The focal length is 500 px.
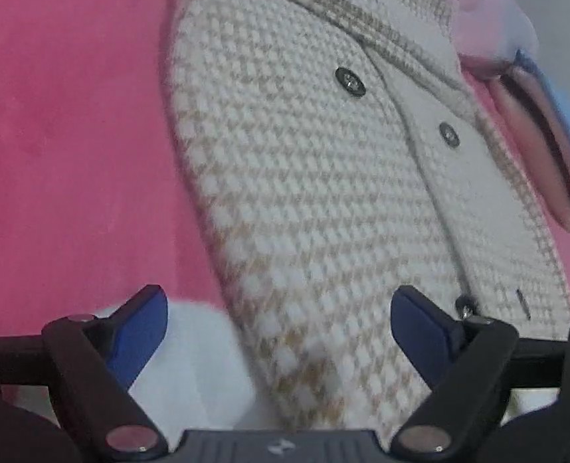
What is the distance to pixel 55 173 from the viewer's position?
0.16m

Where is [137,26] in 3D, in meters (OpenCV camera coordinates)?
(-0.074, -0.101, 0.226)

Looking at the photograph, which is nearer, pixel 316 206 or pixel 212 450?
pixel 212 450

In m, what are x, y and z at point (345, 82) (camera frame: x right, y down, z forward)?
(0.044, -0.105, 0.344)

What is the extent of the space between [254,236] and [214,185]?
0.087 feet

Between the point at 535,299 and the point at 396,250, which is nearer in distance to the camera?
the point at 396,250

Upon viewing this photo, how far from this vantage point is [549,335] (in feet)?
1.31

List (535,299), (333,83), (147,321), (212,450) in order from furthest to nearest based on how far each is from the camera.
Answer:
(535,299) > (333,83) > (147,321) > (212,450)

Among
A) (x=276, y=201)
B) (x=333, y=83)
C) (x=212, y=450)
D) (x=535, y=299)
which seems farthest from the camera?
(x=535, y=299)

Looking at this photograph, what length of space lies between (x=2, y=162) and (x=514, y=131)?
79.7 centimetres

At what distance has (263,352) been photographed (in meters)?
0.19

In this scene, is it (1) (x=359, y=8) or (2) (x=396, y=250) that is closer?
(2) (x=396, y=250)

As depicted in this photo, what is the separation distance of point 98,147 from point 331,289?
11.5 cm

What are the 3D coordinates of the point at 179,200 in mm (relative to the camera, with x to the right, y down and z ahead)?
(-42, -12, 196)

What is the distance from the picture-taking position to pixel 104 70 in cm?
19.8

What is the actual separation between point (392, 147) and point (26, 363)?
0.972 feet

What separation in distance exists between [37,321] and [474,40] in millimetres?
732

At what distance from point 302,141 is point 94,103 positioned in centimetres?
11.8

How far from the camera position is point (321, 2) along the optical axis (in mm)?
372

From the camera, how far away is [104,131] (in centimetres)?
18.4

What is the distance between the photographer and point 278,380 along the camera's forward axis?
0.18 metres

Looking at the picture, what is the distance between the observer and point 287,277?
20.6cm

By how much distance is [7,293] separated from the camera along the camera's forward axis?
130 millimetres
